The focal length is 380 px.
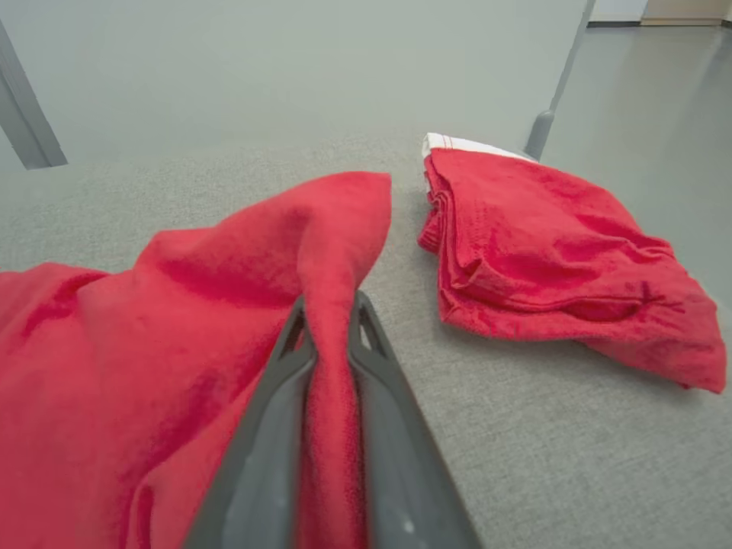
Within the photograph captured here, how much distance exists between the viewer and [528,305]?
0.205m

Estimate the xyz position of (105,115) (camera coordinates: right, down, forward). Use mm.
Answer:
(-429, -264, 564)

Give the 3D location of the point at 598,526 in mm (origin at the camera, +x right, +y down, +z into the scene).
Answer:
(94, 102, 161)

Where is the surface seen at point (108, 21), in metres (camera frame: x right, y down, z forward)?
(-0.371, -0.368, 0.488)

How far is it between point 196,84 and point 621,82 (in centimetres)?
279.6

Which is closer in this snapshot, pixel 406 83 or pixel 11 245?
pixel 11 245

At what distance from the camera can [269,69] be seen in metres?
0.610

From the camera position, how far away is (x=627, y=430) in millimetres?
194

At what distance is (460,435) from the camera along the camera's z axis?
7.13 inches

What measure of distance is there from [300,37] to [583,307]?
0.603 meters

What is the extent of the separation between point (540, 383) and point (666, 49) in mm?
3953

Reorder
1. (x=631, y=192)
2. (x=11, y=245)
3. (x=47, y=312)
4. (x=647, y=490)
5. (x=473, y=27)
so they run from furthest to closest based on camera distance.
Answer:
(x=631, y=192)
(x=473, y=27)
(x=11, y=245)
(x=647, y=490)
(x=47, y=312)

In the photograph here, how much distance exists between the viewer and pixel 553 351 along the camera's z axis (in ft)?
0.729

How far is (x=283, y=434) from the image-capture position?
0.062 m

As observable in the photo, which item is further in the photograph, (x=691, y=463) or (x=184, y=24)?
(x=184, y=24)

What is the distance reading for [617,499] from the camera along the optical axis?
16.9 centimetres

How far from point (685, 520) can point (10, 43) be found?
82.9 cm

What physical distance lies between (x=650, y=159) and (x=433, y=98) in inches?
63.16

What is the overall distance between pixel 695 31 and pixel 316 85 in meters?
4.421

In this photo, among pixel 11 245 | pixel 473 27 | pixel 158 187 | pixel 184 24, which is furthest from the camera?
pixel 473 27

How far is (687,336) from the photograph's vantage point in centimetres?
19.0

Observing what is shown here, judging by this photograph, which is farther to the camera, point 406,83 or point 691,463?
point 406,83

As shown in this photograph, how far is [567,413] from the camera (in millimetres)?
197
